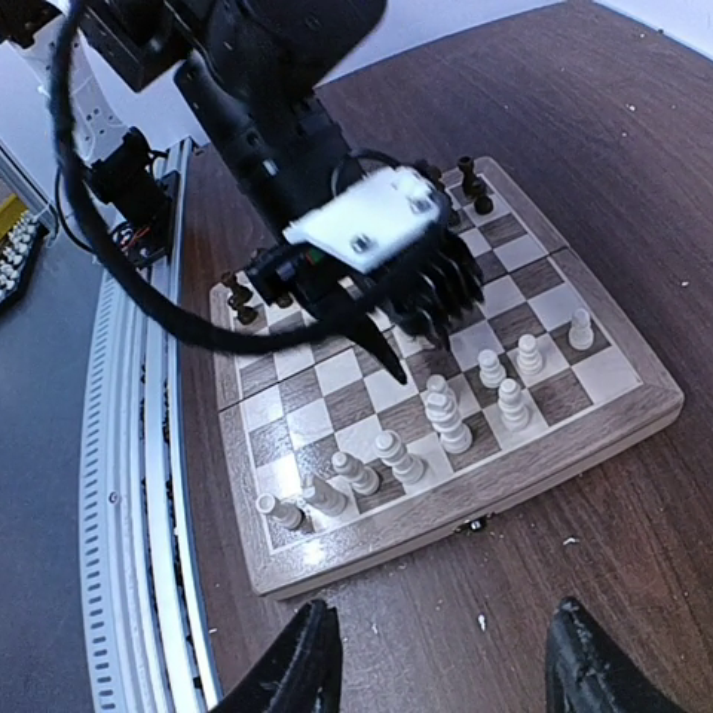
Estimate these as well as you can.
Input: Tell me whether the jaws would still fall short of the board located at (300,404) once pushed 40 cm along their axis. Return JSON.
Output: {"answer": false}
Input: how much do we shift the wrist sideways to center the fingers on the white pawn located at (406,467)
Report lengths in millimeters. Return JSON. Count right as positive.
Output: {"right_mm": -17}
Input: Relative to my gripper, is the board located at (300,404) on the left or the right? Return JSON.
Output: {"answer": "left"}
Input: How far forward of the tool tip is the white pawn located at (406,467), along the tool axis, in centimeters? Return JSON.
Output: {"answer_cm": 17.4}
